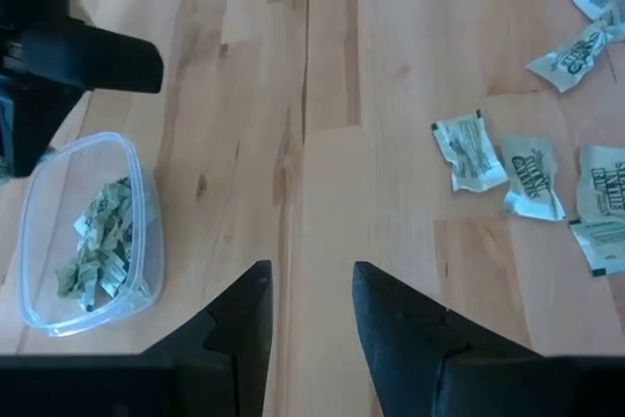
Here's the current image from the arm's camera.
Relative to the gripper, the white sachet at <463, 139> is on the right.
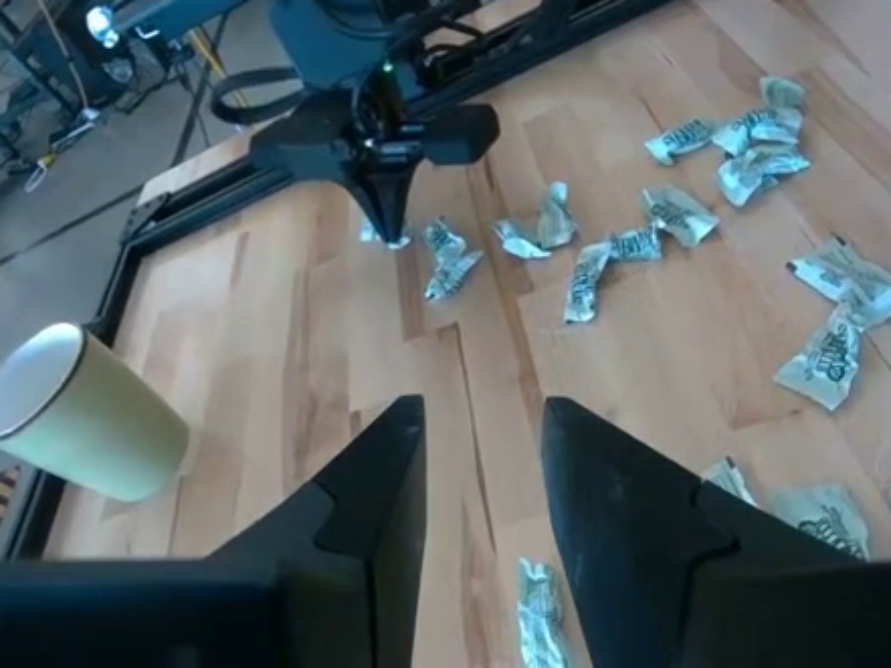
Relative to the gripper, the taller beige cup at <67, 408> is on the left.
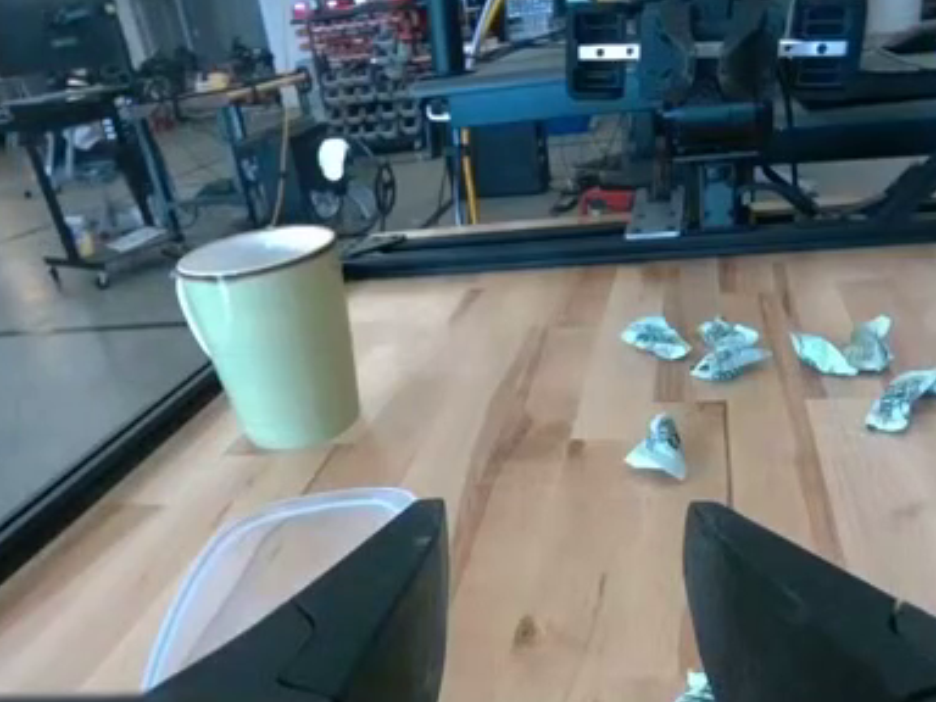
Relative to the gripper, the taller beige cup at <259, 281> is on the left.
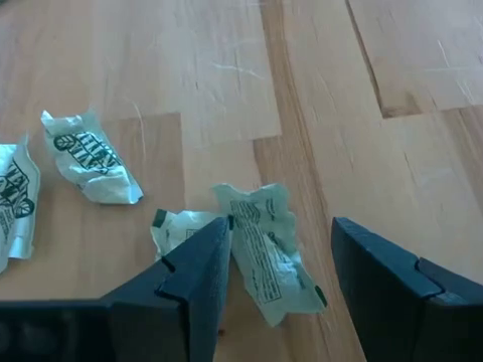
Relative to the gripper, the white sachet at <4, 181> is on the left.
